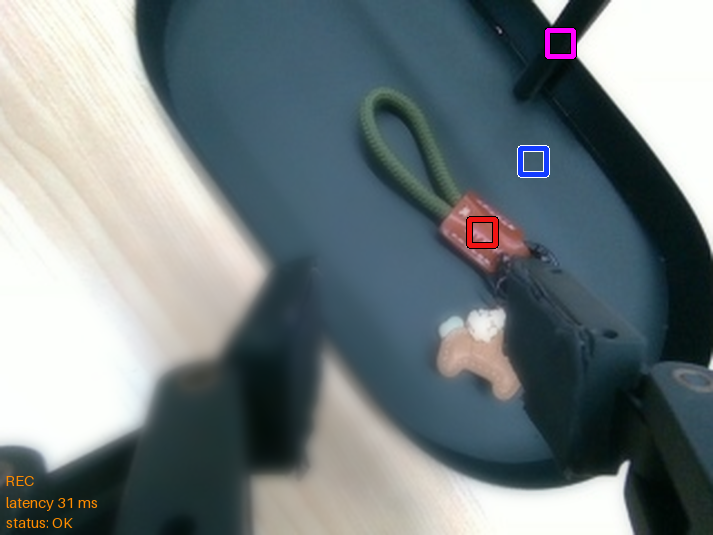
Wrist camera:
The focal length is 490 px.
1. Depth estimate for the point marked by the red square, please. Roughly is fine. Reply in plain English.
The distance from the camera to the point marked by the red square is 0.22 meters.
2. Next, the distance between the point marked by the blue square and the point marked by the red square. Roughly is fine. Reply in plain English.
The 3D distance between the point marked by the blue square and the point marked by the red square comes to 0.05 meters.
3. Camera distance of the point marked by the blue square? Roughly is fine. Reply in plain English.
The distance between the lens and the point marked by the blue square is 0.23 meters.
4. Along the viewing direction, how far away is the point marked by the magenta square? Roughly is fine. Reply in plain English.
The point marked by the magenta square has a depth from the camera of 0.19 meters.
